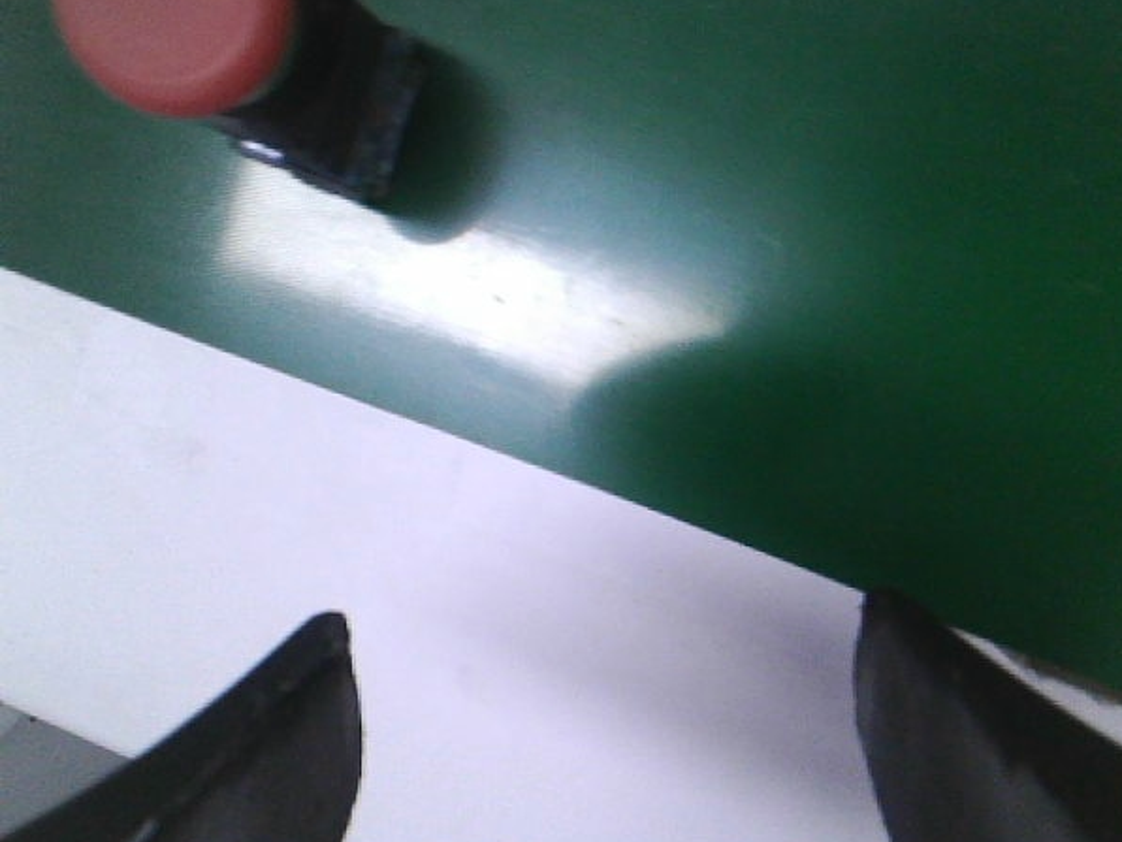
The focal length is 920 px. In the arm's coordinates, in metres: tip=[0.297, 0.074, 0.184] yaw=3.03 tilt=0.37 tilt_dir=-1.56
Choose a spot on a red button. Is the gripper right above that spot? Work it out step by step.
Red button: pixel (170, 51)
Going straight down, the gripper lands at: (642, 527)
Gap right in the picture: about -0.049 m
Gap up in the picture: about 0.076 m
Picture right, in the arm's axes = (cos(yaw), sin(yaw)) = (cos(3.03), sin(3.03)) = (-0.994, 0.111)
Picture up, in the arm's axes = (-sin(yaw), cos(yaw)) = (-0.111, -0.994)
Move = gap right * picture right + gap up * picture up = -0.049 * (-0.994, 0.111) + 0.076 * (-0.111, -0.994) = (0.040, -0.081) m
Target = tip + move = (0.297, 0.074) + (0.040, -0.081) = (0.337, -0.007) m
Length of the move = sqrt(0.040^2 + (-0.081)^2) = 0.090 m
Lined up (within 0.02 m)? 0.090 >= 0.02, so no
